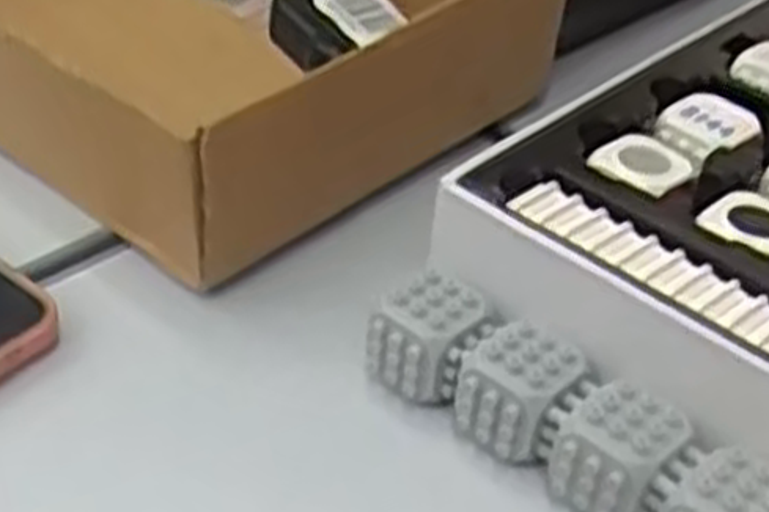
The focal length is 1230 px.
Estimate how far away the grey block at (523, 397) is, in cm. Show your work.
Opposite edges: (543, 332), (473, 445)
Real size ≈ 4.2 cm
Size in the image = √((543 − 473)² + (445 − 332)²) = 133 px
Depth = focal length × real size / size in the image = 1230 × 4.2 / 133 = 38.8 cm
